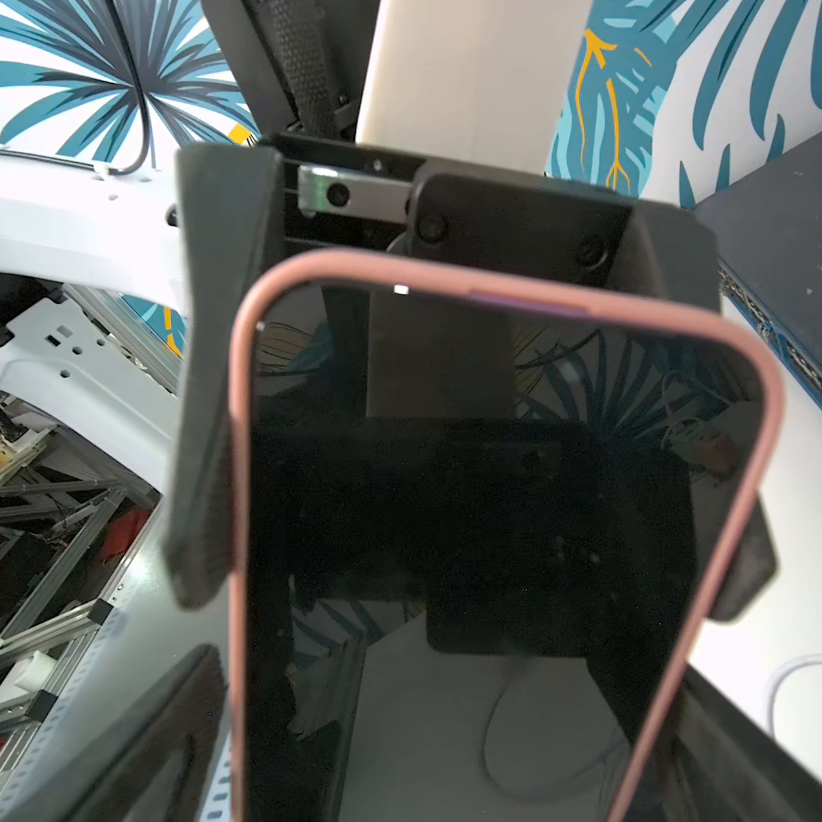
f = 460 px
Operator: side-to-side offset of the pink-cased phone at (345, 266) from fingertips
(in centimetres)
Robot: left: 1.0 cm
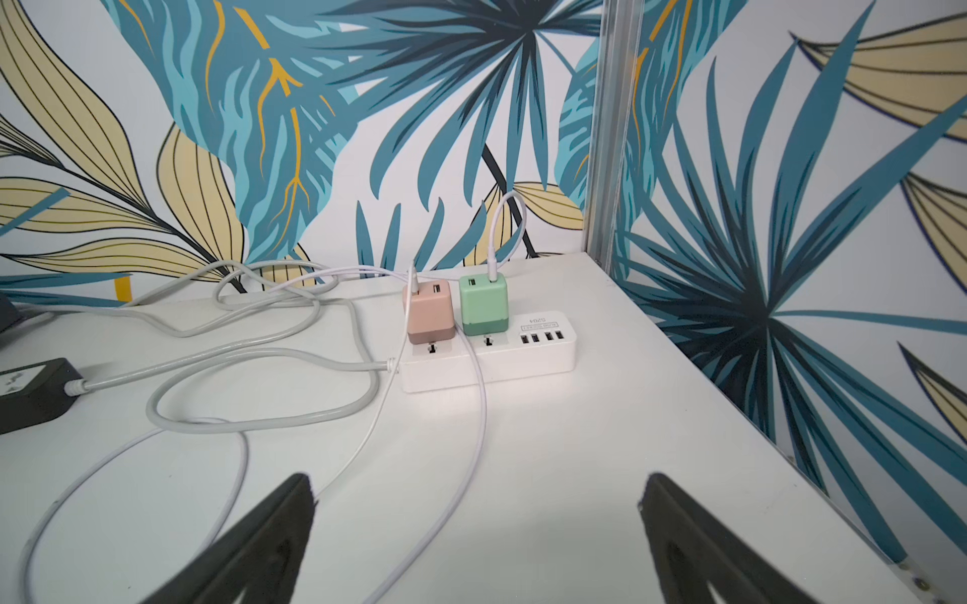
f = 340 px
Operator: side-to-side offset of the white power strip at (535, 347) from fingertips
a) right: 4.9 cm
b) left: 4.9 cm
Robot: a)
